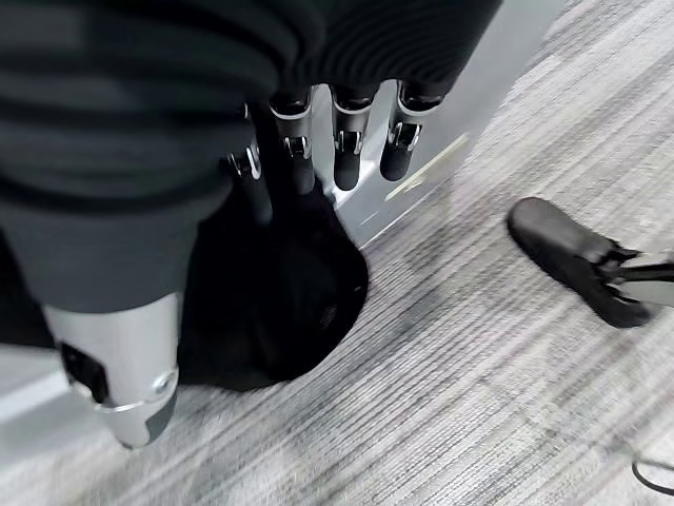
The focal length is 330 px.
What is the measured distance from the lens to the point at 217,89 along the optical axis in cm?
5.3

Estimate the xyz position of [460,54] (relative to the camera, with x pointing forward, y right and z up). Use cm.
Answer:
(7.6, 3.2, 4.9)

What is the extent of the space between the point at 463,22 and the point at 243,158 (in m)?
0.087

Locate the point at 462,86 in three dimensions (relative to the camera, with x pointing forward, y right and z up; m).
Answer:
(0.216, 0.091, 0.118)

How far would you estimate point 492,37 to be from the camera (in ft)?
0.624

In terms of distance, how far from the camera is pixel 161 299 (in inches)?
2.79

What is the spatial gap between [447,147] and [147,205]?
12.28 inches

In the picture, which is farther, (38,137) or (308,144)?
(308,144)

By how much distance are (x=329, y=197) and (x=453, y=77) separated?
0.115 m

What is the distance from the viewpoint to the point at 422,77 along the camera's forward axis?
3.17 inches

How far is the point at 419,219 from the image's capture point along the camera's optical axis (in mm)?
420

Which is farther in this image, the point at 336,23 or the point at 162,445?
the point at 162,445

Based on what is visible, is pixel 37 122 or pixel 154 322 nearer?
pixel 37 122

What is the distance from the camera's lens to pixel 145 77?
46 millimetres

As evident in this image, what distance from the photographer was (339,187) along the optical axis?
0.524 feet

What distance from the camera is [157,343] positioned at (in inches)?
3.02

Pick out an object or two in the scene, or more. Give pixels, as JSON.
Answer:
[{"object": "black laundry", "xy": [274, 306]}]
